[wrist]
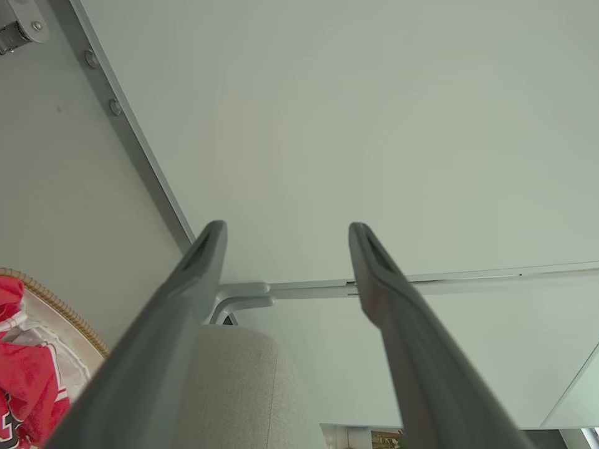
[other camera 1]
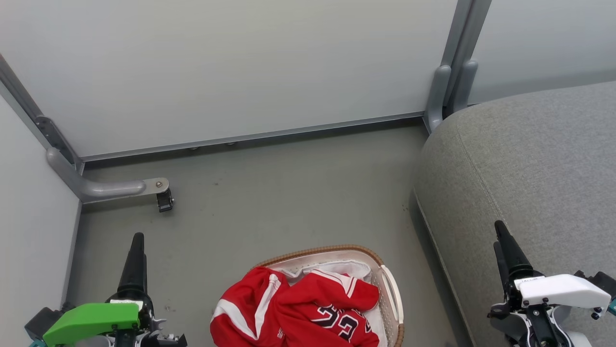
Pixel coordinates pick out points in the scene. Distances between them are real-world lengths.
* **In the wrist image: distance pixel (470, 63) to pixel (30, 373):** 30in
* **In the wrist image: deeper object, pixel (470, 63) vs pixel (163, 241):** pixel (163, 241)
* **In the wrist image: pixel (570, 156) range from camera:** 24in
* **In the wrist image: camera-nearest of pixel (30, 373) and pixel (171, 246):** pixel (30, 373)
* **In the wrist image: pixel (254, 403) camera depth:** 21in
